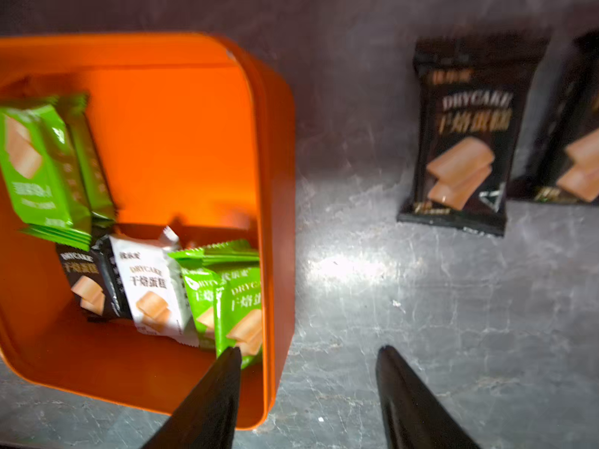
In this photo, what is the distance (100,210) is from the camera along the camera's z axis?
0.570 feet

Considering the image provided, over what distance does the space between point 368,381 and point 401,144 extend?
0.164 m

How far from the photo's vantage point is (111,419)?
0.281m

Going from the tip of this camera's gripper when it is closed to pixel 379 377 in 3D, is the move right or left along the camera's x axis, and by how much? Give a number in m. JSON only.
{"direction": "right", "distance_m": 0.027}

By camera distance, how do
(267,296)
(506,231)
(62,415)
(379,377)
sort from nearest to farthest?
(379,377) → (267,296) → (506,231) → (62,415)

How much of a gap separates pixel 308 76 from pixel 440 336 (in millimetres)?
175

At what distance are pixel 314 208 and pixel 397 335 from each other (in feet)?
0.337

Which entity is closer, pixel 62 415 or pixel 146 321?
pixel 146 321

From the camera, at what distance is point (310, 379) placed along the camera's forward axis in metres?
0.206

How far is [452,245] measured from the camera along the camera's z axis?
14.9cm

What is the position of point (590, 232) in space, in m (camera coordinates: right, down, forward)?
(0.158, 0.004, 0.132)

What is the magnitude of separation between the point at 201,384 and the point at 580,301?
20.6 centimetres

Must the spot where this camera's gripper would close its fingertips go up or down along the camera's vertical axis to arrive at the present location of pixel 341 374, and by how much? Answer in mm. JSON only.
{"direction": "down", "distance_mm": 60}

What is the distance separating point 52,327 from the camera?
20.0 centimetres

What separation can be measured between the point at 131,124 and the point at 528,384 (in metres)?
0.308

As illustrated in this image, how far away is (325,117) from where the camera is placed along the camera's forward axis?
0.460 ft

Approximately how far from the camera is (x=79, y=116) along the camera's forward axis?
0.159 meters

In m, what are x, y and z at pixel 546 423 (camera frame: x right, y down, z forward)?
(0.174, 0.131, 0.175)

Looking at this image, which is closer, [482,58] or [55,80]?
[482,58]

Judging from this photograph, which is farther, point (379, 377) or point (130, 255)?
point (130, 255)

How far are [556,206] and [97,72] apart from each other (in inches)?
10.79

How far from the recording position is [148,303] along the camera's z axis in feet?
0.621

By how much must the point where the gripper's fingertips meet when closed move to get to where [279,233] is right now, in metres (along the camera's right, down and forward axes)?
(-0.013, -0.045, 0.027)

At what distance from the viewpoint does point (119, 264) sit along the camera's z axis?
184 millimetres

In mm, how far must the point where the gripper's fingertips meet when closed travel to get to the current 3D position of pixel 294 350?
111

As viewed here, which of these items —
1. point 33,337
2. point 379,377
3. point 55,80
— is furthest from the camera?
point 33,337

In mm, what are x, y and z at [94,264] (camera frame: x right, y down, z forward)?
(-147, 27, 186)
